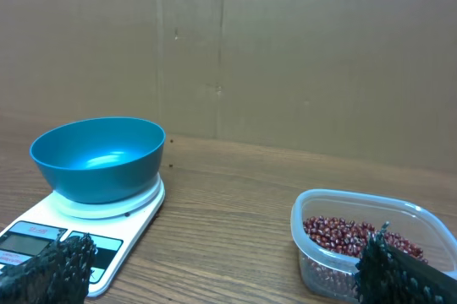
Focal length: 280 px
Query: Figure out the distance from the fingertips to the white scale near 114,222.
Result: 0.285 m
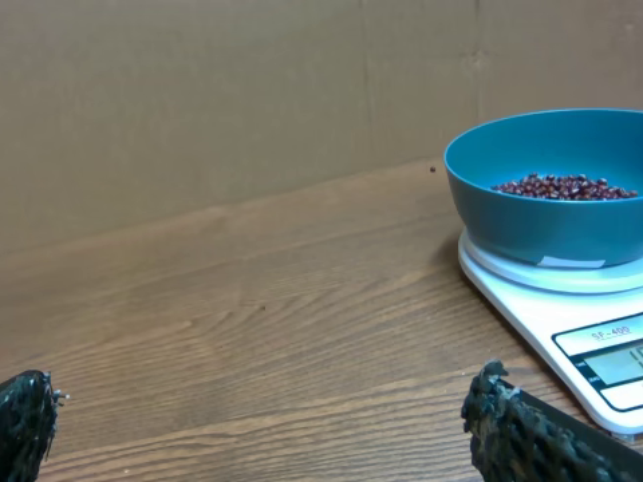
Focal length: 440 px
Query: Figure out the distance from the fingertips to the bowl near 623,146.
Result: 0.396 m
